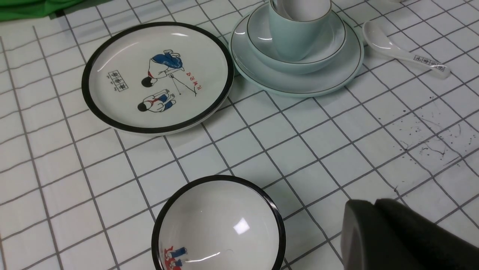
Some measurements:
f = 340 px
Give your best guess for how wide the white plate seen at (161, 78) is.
18.9cm
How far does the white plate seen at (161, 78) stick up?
2.2cm
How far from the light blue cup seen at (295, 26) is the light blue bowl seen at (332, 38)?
7.6cm
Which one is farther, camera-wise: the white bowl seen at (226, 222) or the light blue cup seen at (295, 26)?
the light blue cup
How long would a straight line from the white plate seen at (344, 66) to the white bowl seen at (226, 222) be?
26.5cm
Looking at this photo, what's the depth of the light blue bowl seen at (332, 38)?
45.0cm
